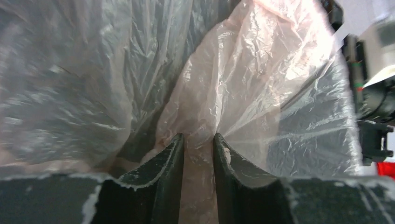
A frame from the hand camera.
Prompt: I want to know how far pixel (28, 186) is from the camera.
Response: 3.2 cm

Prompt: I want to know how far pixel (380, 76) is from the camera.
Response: 17.5 cm

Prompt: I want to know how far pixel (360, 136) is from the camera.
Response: 40.2 cm

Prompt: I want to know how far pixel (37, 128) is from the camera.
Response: 14.5 cm

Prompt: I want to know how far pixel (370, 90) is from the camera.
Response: 20.1 cm

